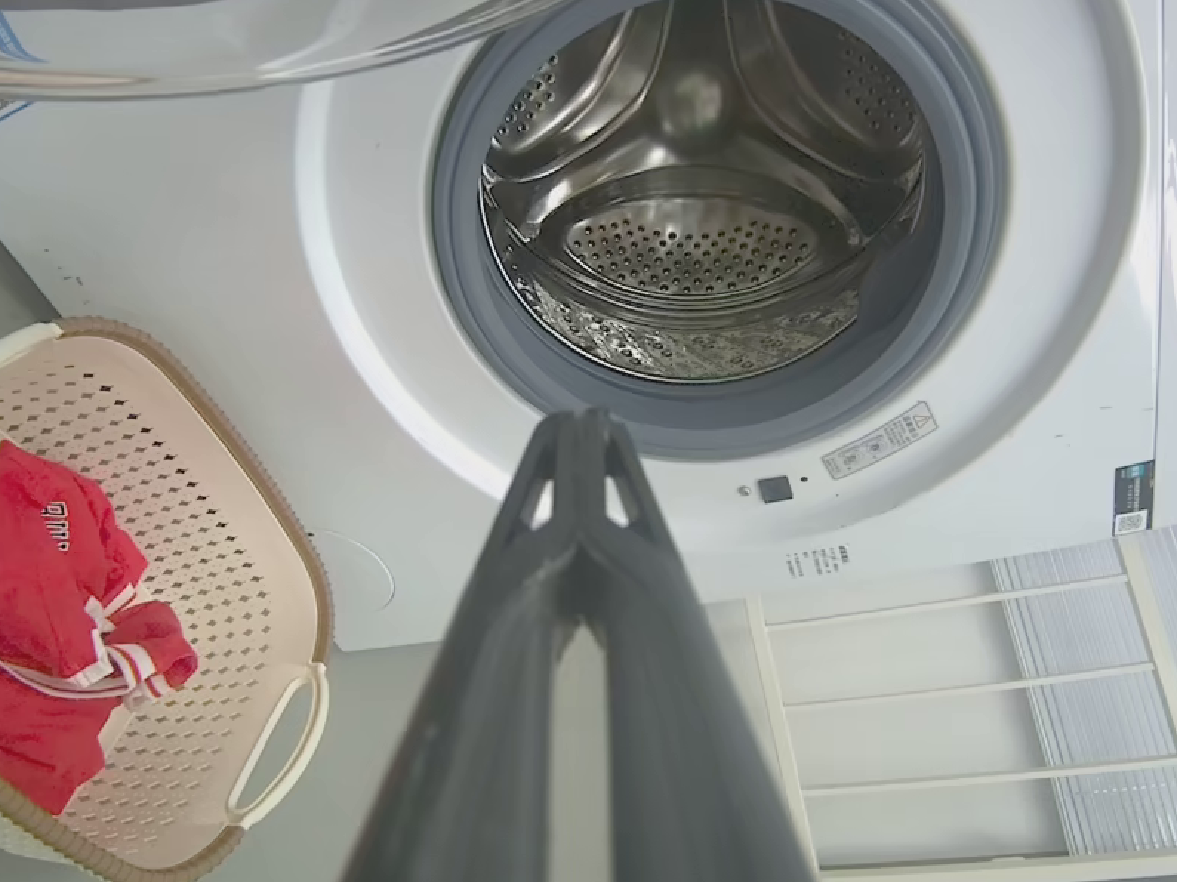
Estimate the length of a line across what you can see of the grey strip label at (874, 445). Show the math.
Actual size: about 8.4 cm
Edge pixels: (827, 472), (932, 414)
Size in pixels = sqrt((932 - 827)^2 + (472 - 414)^2) = 120 px
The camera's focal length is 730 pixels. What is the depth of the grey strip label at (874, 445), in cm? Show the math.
Depth = focal length * actual size / size in pixels = 730 * 8.4 / 120 = 51.1 cm
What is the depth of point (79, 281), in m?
0.508
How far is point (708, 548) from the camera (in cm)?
57.5
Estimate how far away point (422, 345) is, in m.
0.519
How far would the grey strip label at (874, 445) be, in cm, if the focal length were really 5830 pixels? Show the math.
Depth = focal length * actual size / size in pixels = 5830 * 8.4 / 120 = 408.1 cm
